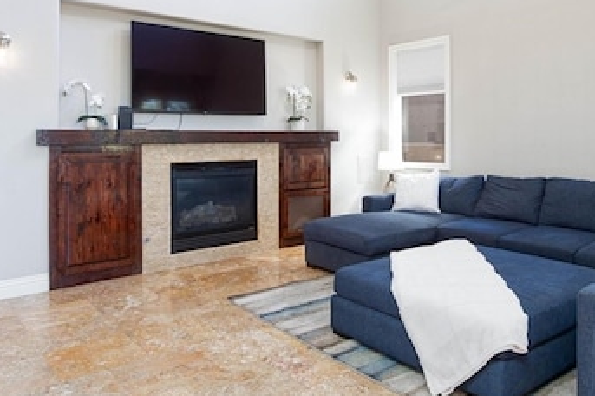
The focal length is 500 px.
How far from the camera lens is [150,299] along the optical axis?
4269mm

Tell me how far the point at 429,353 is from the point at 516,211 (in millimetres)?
2562

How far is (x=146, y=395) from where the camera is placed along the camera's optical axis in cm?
276

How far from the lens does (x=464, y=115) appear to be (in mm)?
5571

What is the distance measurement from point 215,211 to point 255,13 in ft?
7.24

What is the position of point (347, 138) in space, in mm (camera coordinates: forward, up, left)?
(6400, 786, -666)

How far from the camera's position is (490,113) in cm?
527

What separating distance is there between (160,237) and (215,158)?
92cm

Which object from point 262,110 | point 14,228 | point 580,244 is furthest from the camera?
point 262,110

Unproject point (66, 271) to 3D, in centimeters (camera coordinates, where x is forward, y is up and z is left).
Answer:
(467, -58, 189)

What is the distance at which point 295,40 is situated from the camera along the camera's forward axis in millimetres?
6058

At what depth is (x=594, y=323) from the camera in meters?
1.96

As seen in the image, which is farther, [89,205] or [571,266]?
[89,205]

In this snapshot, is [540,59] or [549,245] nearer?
[549,245]

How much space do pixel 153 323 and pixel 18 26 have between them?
2.63 m

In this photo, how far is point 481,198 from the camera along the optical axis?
499 centimetres

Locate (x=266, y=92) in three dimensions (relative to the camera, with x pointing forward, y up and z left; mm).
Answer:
(5930, 1256, 346)

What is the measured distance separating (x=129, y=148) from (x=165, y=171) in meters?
0.40

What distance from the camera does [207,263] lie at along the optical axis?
5357 mm

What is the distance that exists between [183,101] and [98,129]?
0.91 m

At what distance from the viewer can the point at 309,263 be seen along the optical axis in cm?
499

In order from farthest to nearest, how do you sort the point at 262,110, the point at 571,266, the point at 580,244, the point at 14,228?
the point at 262,110 → the point at 14,228 → the point at 580,244 → the point at 571,266

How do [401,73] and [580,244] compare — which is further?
[401,73]
